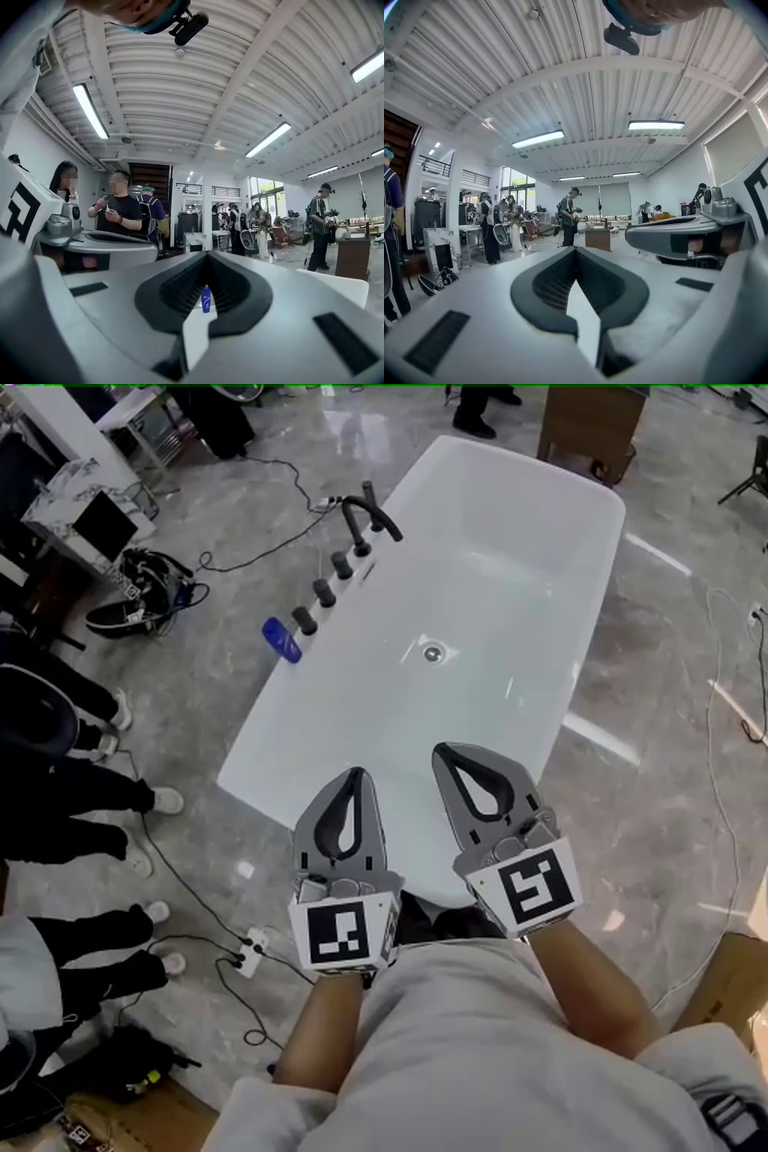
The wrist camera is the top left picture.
From this vantage point, how far off is the surface at 289,255 (m)? Number only.
2.30
Camera-to-surface at 246,223 range (m)? Number only.
2.41
Camera-to-surface at 277,151 range (m)? Number only.
2.51
Quick one: depth of the surface at 176,247 (m)? Number only.
3.01
